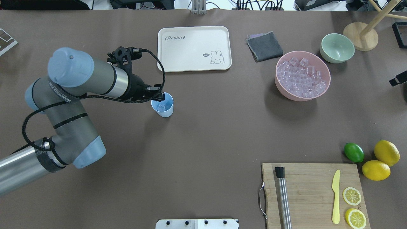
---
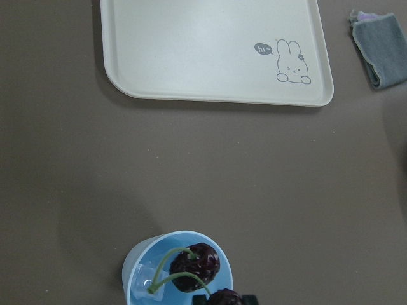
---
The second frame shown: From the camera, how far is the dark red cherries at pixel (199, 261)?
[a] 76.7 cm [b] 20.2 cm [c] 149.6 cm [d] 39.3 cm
b

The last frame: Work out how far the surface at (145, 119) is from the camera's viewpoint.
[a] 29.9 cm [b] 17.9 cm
a

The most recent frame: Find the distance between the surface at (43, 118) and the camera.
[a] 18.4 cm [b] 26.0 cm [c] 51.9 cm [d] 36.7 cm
b

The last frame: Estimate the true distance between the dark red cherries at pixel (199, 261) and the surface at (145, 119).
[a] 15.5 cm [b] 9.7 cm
a

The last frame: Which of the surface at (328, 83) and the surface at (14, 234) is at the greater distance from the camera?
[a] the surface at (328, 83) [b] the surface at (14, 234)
a

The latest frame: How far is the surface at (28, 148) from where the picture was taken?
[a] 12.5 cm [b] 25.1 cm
b

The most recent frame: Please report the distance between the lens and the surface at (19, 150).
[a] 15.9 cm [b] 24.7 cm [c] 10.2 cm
b

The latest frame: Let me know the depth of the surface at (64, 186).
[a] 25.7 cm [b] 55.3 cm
a

